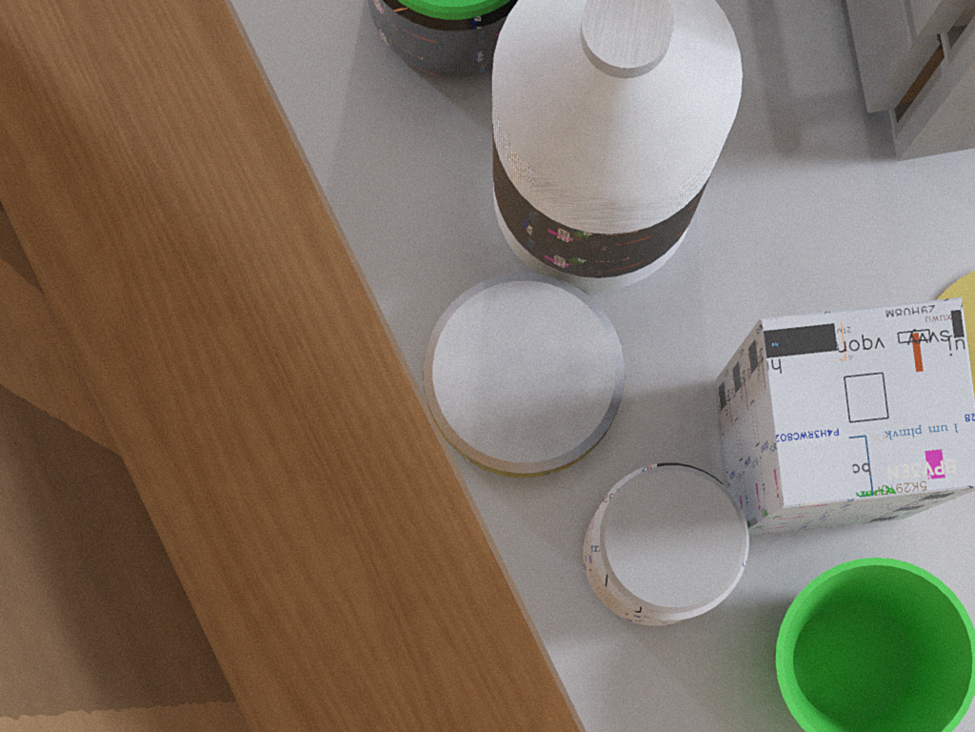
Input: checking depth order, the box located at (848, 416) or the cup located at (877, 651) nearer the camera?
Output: The box
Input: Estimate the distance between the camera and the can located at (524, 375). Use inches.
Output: 45.9 inches
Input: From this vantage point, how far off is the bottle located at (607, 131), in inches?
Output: 37.1 inches
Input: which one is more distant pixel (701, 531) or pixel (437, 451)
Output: Pixel (437, 451)
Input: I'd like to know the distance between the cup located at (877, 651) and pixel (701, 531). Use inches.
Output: 6.3 inches
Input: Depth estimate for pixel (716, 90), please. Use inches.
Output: 37.8 inches
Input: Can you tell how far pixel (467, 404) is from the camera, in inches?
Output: 45.8 inches
